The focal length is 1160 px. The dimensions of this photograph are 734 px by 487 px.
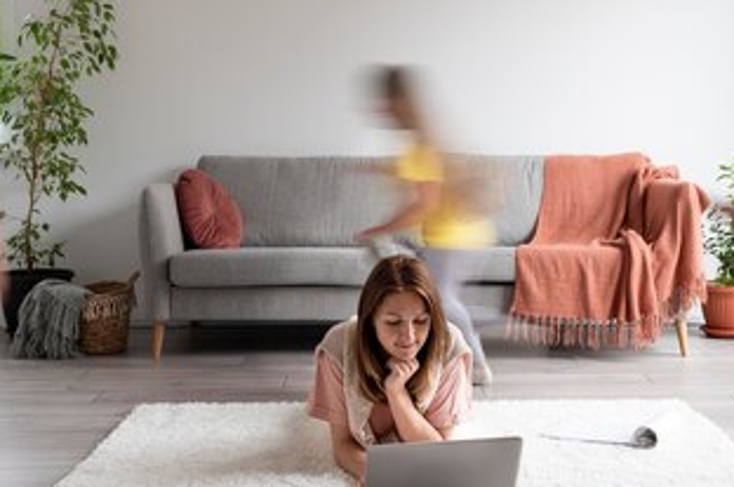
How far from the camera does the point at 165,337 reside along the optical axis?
16.7 ft

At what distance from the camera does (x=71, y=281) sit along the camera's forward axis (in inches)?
207

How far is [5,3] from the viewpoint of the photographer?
542cm

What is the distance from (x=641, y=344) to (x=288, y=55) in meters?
2.10

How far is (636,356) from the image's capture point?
444 centimetres

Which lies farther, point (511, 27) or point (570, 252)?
point (511, 27)

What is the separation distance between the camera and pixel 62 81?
5089mm

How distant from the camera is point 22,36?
5.25 metres

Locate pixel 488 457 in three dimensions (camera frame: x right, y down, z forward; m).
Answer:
(0.23, 0.40, 2.19)

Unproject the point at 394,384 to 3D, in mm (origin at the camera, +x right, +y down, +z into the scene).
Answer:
(55, 282, 2320)

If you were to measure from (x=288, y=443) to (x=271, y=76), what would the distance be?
2.76 m

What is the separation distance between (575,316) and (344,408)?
2038mm

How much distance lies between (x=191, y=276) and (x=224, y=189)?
0.74m

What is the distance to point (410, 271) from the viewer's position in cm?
232

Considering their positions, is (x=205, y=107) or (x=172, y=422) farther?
(x=205, y=107)

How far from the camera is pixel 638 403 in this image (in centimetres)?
344

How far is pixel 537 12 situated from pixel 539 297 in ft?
5.29

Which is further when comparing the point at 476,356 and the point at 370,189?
the point at 370,189

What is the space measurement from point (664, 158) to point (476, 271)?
1.45 m

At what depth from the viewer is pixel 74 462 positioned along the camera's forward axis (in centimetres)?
284

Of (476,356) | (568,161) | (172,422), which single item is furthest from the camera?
(568,161)

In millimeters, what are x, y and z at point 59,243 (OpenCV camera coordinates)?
(-1399, -1, 5307)

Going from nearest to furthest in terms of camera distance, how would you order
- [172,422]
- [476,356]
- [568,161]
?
[172,422] < [476,356] < [568,161]
